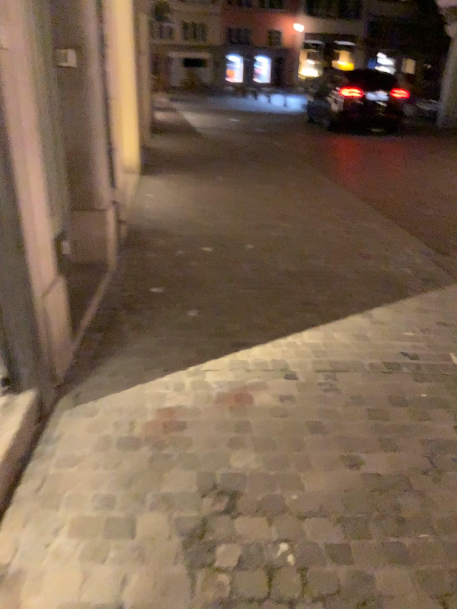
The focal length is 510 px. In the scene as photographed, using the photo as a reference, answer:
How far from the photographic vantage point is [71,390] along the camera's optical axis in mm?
2312

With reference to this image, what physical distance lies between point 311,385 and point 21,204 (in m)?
1.49

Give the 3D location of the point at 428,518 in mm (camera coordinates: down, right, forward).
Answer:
(742, 675, 1712)

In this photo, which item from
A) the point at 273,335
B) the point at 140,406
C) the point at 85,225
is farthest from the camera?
the point at 85,225

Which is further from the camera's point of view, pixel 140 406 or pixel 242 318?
pixel 242 318

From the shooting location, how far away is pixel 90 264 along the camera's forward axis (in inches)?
141

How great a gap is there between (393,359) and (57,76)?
2636mm

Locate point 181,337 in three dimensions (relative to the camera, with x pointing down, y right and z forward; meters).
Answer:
(0.22, -0.26, 2.82)

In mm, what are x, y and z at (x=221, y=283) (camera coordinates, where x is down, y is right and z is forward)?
(-104, -44, 3602)

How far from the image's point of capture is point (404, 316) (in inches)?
126

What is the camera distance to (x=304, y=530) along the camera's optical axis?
164cm

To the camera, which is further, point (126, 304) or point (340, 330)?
point (126, 304)

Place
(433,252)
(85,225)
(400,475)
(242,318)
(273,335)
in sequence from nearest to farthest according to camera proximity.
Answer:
(400,475) → (273,335) → (242,318) → (85,225) → (433,252)

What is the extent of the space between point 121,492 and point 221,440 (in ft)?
1.49

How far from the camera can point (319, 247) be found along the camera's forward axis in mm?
4465

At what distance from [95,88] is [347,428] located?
2.55 metres

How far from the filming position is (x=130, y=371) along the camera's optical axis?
98.0 inches

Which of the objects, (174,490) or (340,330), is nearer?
(174,490)

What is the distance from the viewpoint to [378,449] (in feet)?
6.64

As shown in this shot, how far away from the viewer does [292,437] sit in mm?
2068

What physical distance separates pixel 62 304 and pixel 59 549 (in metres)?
1.20

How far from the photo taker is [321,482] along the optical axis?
1.84 meters

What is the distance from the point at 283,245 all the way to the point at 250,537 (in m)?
3.16
